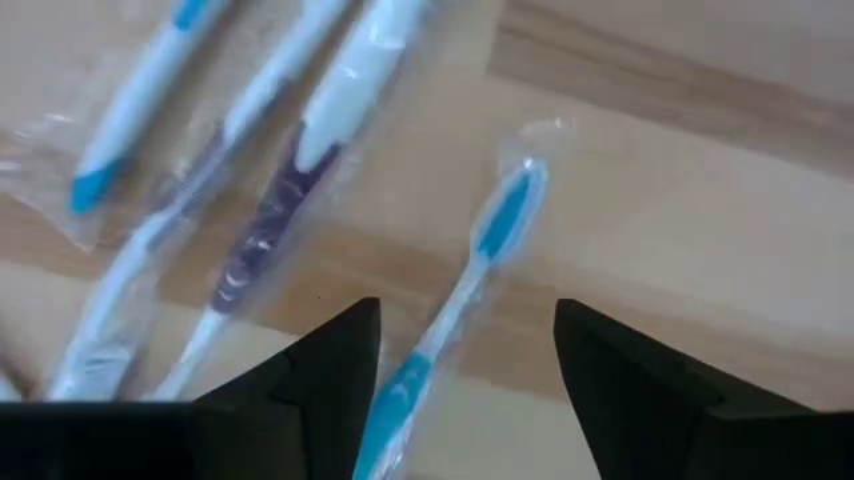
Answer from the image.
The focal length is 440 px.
How far is it from the fingertips to the blue-and-white toothbrush at (471, 282)? -> 21 mm
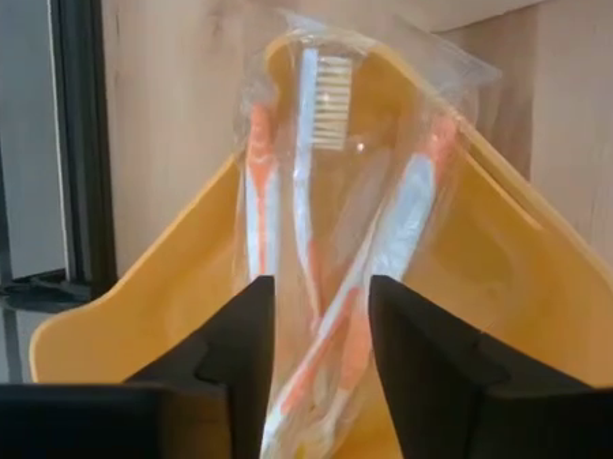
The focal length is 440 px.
How far is it from the fingertips to the wrapped orange toothbrush at (304, 214)? -> 36 mm
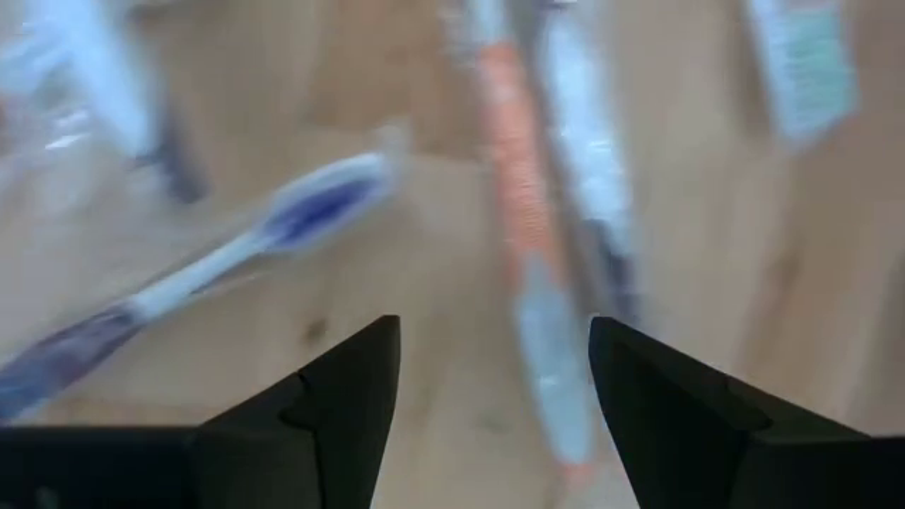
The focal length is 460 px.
How far is it from the fingertips to the blue toothbrush at (214, 276)? -> 69 mm
